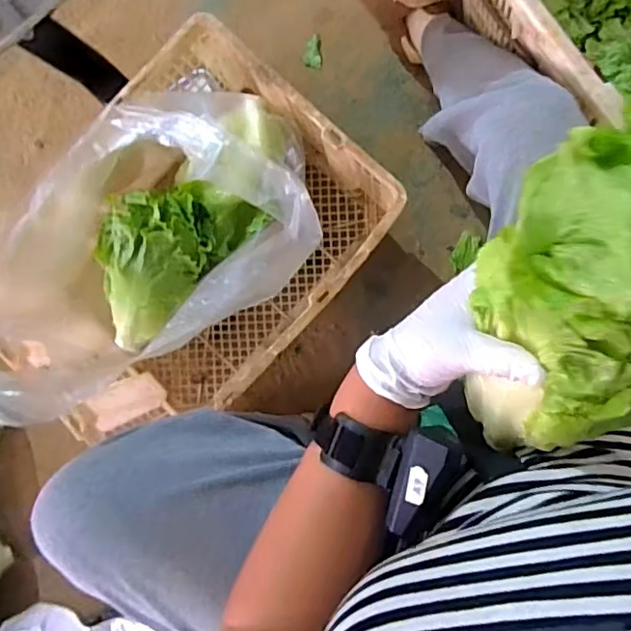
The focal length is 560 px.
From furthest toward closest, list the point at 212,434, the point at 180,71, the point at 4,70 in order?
the point at 4,70 → the point at 180,71 → the point at 212,434

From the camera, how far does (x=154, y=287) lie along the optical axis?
76.4cm

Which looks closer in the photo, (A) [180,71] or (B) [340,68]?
(A) [180,71]

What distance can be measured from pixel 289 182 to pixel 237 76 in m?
0.30

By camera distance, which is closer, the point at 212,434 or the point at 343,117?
the point at 212,434

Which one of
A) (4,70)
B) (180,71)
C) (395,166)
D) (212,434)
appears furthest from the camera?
(4,70)

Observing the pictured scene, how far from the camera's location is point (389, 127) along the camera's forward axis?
0.85 metres

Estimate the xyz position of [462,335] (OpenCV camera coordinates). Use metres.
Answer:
(0.094, 0.010, 0.337)

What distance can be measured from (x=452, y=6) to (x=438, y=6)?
0.069 feet

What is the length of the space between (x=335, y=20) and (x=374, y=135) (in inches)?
8.74

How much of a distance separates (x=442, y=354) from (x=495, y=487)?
96mm

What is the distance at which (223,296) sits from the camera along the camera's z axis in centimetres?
62.3

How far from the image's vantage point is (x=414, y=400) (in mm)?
384

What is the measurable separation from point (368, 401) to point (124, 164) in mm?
560

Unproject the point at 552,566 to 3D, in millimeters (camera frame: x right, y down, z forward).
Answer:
(112, 114, 259)

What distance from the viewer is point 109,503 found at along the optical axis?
1.556ft

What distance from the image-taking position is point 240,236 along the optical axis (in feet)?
2.55

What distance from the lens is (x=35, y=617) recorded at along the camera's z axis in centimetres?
79.4

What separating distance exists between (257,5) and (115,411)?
2.235 ft

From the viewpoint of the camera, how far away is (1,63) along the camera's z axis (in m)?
0.97

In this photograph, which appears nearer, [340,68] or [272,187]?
[272,187]

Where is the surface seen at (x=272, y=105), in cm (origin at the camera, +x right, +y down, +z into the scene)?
(-5.1, -28.3, 72.3)

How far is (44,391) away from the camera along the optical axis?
589mm
